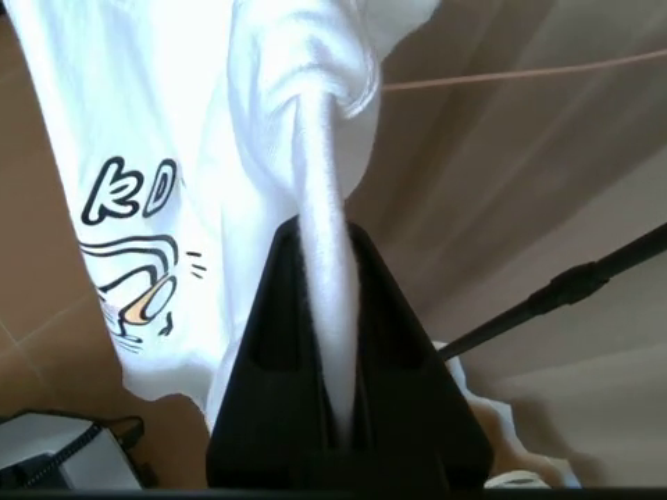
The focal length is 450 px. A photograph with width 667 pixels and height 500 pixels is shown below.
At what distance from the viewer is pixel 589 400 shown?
910mm

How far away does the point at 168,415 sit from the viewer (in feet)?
3.379

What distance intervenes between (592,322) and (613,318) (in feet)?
0.130

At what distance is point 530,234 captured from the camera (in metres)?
0.743

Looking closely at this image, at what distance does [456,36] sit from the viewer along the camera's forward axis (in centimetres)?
65.4

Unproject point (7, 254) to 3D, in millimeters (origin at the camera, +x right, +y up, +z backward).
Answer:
(-858, -13, -1091)

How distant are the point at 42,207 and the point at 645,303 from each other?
137.0 centimetres

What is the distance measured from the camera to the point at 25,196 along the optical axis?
3.851ft

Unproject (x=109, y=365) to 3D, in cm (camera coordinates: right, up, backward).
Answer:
(-54.9, -28.5, -104.3)

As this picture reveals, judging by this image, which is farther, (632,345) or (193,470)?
(193,470)

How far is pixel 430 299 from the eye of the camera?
3.594ft

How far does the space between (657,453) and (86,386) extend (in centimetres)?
117.6

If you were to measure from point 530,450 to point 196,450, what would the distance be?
2.709 feet

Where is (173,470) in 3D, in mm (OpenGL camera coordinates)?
(-365, -503, -983)

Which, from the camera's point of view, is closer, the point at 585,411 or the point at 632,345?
the point at 632,345

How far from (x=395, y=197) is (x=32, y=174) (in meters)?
1.031

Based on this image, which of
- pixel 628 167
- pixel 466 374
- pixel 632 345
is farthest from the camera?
pixel 466 374

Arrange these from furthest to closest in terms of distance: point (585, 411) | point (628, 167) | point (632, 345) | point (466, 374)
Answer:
point (466, 374) → point (585, 411) → point (632, 345) → point (628, 167)

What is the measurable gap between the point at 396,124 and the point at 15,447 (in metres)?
0.892

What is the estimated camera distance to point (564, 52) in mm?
557

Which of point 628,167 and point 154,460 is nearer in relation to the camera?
point 628,167

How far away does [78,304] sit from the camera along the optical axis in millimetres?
1084

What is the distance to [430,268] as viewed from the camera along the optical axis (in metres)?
1.089
